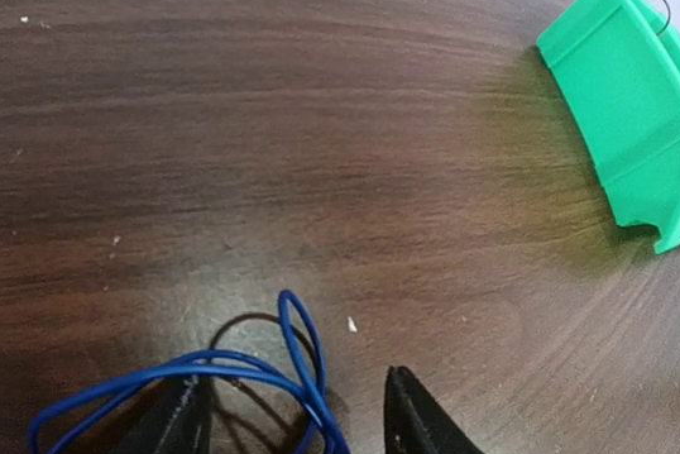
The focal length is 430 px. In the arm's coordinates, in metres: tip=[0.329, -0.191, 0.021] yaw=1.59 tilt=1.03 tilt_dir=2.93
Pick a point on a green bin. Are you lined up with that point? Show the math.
Green bin: pixel (614, 56)
Spot straight below the gripper: (284, 388)
Gap right in the picture ≈ 0.191 m
Gap up in the picture ≈ 0.162 m
Picture right, in the arm's axes = (cos(yaw), sin(yaw)) = (cos(1.59), sin(1.59)) = (-0.019, 1.000)
Picture up, in the arm's axes = (-sin(yaw), cos(yaw)) = (-1.000, -0.019)
Move = gap right × picture right + gap up × picture up = 0.191 × (-0.019, 1.000) + 0.162 × (-1.000, -0.019) = (-0.166, 0.188) m
New position = tip + move = (0.329, -0.191) + (-0.166, 0.188) = (0.163, -0.003) m
Length of the move = √((-0.166)² + 0.188²) = 0.251 m
Lined up (within 0.02 m)? 0.251 ≥ 0.02, so no
